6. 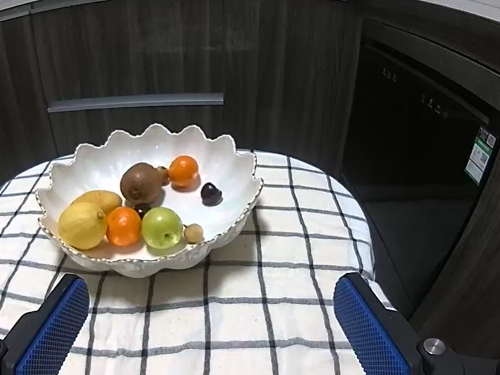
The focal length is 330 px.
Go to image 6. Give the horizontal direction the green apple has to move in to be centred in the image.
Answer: right
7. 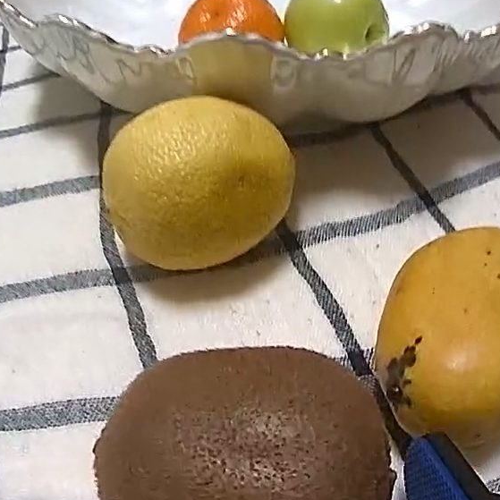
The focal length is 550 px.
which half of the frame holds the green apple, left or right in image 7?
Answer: right
